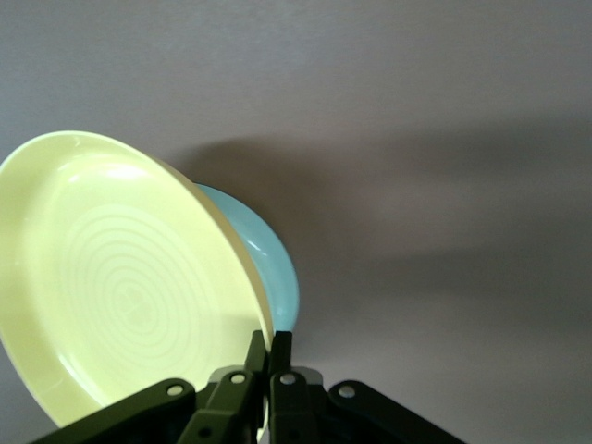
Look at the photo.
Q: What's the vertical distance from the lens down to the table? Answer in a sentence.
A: The camera is at 24.7cm.
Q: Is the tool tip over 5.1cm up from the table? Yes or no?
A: Yes
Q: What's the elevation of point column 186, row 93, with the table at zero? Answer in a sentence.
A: It's 0.0cm up.
